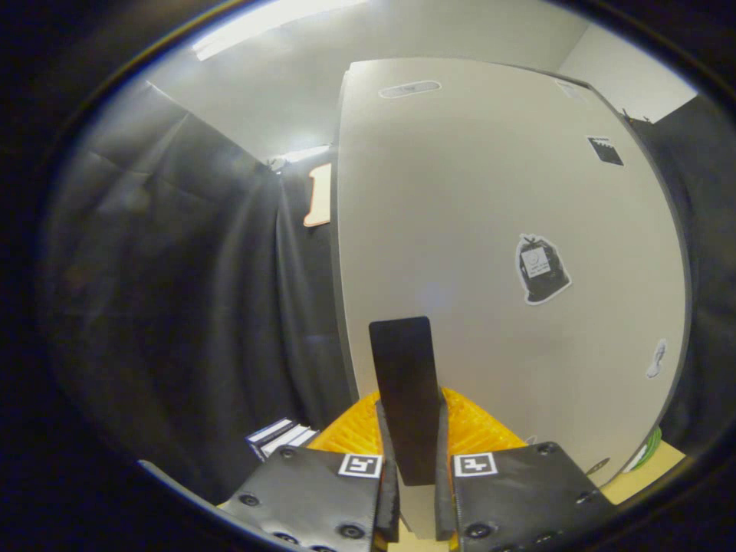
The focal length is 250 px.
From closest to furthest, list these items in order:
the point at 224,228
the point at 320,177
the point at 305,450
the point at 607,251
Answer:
1. the point at 305,450
2. the point at 607,251
3. the point at 224,228
4. the point at 320,177

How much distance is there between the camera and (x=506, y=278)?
5.75 inches

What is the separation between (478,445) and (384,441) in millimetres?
40

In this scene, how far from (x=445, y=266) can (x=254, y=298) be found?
0.748 metres

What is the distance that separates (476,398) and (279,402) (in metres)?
0.770

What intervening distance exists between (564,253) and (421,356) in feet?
0.425

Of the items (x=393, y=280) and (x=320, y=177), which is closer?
(x=393, y=280)

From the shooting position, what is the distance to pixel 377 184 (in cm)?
17.6

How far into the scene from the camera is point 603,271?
0.126m

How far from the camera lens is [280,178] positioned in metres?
0.989

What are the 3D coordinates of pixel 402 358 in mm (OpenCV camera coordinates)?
(18, 53, 134)

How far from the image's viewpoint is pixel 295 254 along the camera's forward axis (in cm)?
86.2

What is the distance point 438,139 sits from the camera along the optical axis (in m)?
0.171

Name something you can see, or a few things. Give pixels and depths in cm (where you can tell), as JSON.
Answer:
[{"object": "shoe cabinet door", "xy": [506, 229], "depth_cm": 15.0}, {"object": "black handle", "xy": [405, 391], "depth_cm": 12.6}, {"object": "striped box", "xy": [278, 436]}]

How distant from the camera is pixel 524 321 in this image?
140 mm

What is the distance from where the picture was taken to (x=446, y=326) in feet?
0.497

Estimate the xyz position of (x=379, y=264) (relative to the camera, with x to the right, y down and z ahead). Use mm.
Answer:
(7, -8, 165)

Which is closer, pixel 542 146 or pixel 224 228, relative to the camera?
pixel 542 146
